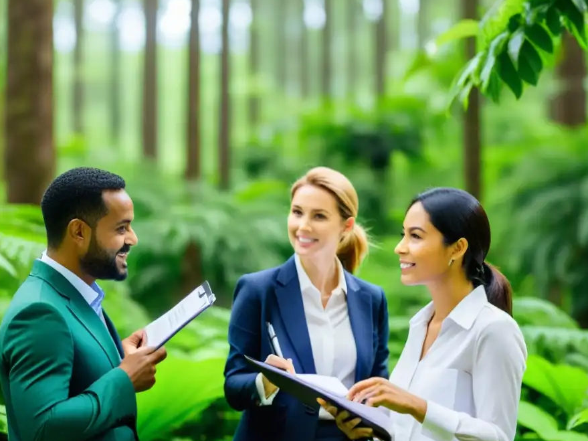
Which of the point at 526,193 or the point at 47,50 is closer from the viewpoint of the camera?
the point at 47,50

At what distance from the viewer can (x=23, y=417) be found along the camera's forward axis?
7.13 ft

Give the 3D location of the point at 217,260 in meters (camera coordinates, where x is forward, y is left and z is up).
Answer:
(9.91, 0.95, -0.50)

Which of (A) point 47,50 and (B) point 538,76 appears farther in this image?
(A) point 47,50

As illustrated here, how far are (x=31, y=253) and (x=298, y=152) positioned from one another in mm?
10302

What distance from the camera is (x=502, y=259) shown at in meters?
9.12

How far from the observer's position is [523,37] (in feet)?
10.8

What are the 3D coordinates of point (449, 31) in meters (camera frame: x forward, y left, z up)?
(4.09, -0.80, 0.97)

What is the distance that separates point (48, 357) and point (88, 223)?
42 cm

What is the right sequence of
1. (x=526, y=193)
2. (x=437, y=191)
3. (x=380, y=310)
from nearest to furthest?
(x=437, y=191) → (x=380, y=310) → (x=526, y=193)

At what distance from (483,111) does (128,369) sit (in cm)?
1459

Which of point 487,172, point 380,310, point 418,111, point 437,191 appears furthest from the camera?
point 418,111

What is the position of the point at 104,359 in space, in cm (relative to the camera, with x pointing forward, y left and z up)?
(238, 57, -41)

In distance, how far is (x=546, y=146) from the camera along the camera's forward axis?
914 centimetres

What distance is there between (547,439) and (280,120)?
47.3ft

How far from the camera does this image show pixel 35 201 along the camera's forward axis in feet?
22.9

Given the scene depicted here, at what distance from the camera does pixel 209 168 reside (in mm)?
26499

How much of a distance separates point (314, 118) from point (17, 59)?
7827 mm

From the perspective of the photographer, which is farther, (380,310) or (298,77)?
(298,77)

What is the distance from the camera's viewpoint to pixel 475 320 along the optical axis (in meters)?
2.52

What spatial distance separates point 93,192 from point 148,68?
41.3 feet

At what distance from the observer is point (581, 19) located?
3361 millimetres

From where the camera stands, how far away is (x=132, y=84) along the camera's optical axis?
103 ft
